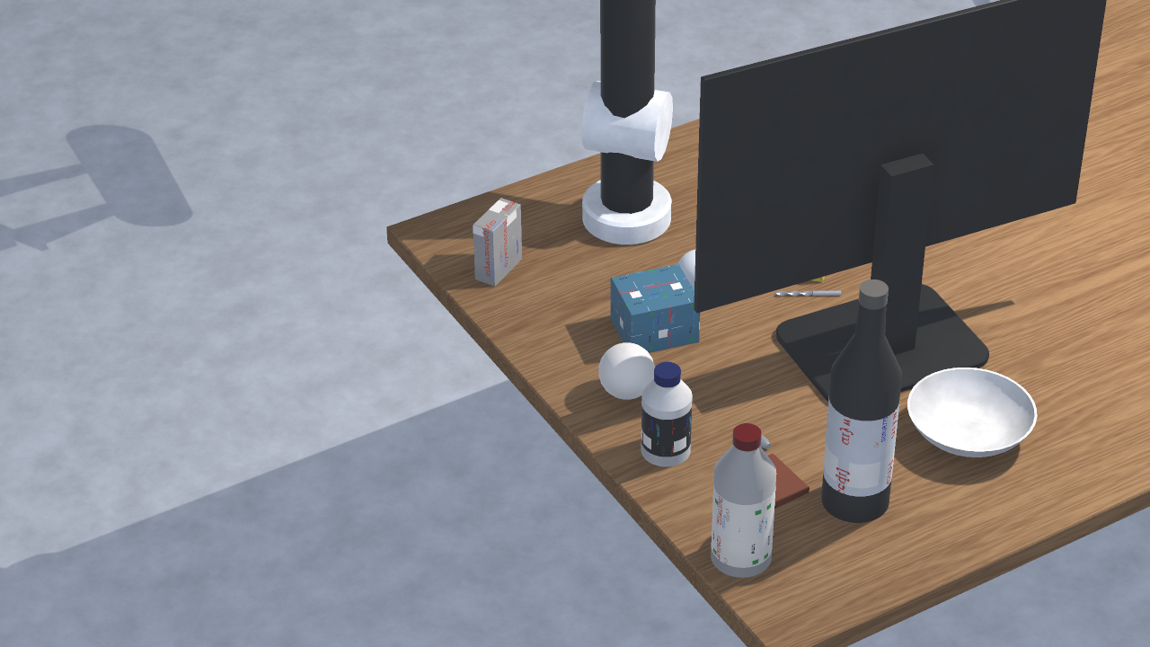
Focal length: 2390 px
Which one is closer to the lens, the bottle at <862, 416> or point <529, 409>, in this image? bottle at <862, 416>
Which one is closer to the lens, point <577, 137> or point <1053, 31>, in this image? point <1053, 31>
depth of point <778, 465>
(in m) Number only. 2.71
What's the depth to the bowl at <971, 412>, in m? Number only. 2.79
